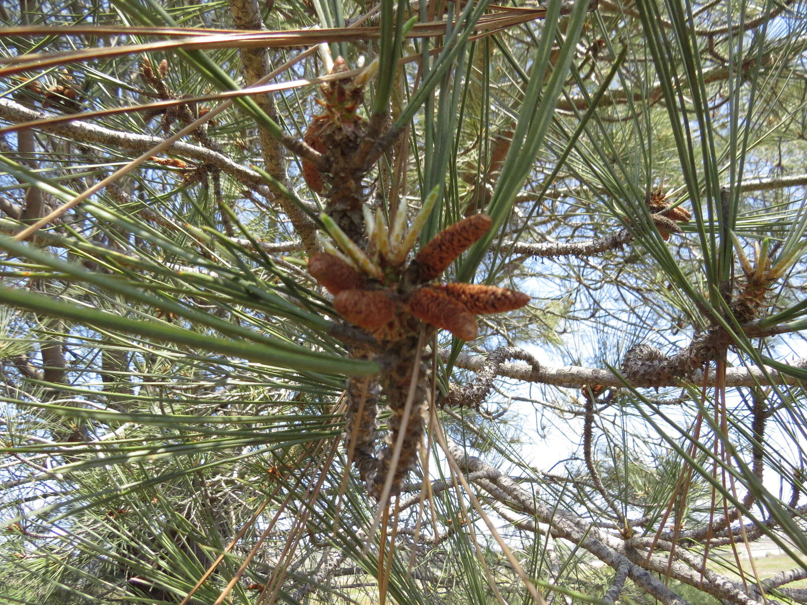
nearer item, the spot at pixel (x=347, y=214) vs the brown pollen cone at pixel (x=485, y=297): the brown pollen cone at pixel (x=485, y=297)
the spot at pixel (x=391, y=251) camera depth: 19.8cm
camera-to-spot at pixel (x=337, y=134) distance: 21.6cm
